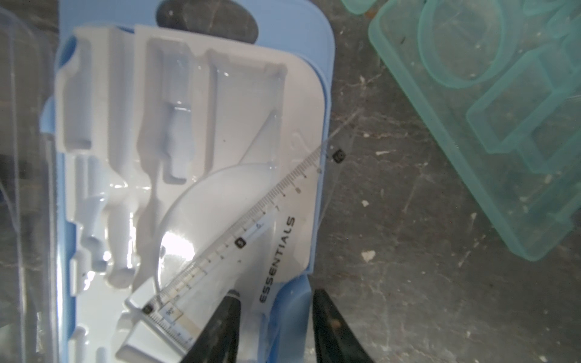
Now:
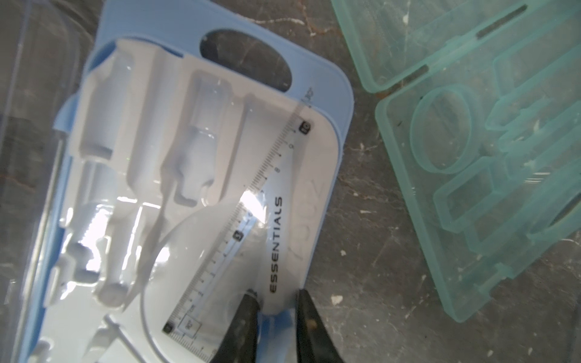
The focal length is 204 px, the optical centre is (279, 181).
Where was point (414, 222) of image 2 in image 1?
[447, 153]
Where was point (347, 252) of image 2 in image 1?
[370, 201]
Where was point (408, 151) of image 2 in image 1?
[421, 70]
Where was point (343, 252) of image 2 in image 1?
[365, 202]
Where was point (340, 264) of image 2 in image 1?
[365, 216]
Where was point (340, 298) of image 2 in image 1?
[373, 253]
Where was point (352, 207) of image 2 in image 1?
[365, 151]
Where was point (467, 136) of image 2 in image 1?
[499, 32]
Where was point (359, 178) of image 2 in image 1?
[367, 117]
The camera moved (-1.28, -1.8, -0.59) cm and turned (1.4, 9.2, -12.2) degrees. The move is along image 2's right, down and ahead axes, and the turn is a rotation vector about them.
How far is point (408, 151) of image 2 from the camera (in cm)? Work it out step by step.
Match in image 1: (421, 70)
Lens distortion: small, but non-square pixels can throw off triangulation
Estimated depth ≈ 11.9 cm
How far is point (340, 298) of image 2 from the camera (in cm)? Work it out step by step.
Match in image 1: (373, 253)
Lens distortion: small, but non-square pixels can throw off triangulation
Estimated depth ≈ 12.3 cm
